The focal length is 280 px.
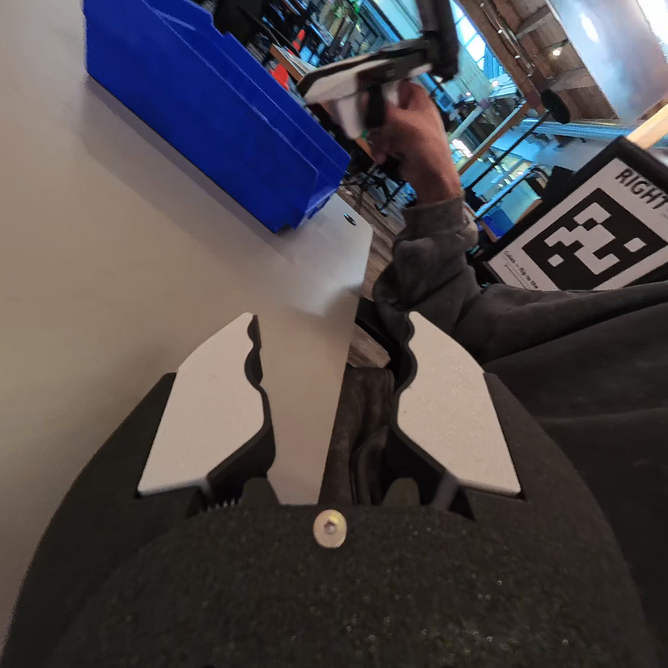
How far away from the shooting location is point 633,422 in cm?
23.4

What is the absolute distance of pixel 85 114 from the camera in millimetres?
279

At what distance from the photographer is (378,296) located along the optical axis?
442mm

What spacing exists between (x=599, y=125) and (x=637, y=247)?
5.592 m

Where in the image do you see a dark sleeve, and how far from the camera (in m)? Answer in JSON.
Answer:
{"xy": [506, 325], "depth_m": 0.364}

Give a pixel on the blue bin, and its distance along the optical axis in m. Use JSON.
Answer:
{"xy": [202, 104], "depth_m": 0.300}

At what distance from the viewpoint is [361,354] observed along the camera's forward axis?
1.631 m

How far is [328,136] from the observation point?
46.3 cm

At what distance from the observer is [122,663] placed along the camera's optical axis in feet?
0.119

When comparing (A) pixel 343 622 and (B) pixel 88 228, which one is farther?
(B) pixel 88 228

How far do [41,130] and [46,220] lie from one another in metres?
0.109

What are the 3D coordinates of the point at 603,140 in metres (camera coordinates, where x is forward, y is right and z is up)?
(4.070, 3.918, 2.817)

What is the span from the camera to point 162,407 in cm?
7.7

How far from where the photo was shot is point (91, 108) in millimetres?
289

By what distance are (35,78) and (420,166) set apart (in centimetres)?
39.4

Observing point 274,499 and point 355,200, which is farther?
point 355,200

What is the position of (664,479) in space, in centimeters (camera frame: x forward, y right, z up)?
(20.5, 24.2, -10.6)

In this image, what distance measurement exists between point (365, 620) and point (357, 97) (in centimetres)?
39.5

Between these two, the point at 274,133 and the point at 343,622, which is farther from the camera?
the point at 274,133

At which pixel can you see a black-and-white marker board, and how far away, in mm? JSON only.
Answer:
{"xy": [593, 235], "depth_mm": 528}
